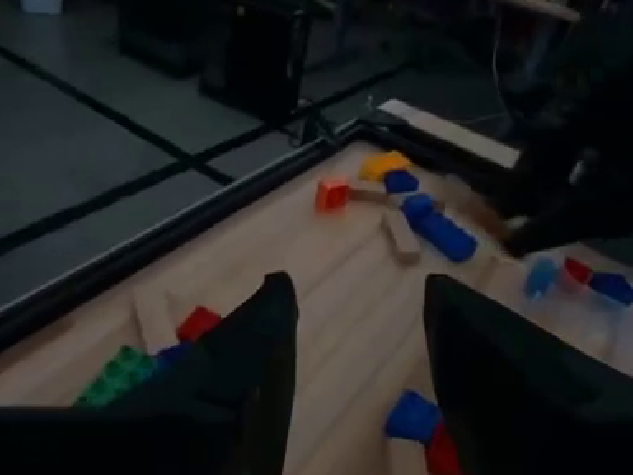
the blue brick at <414, 419> distance to camera (cm)	38.9
the blue brick at <414, 419> width, estimated (cm)	3.2
estimated depth of the tan wooden block at <399, 231> (cm)	59.4
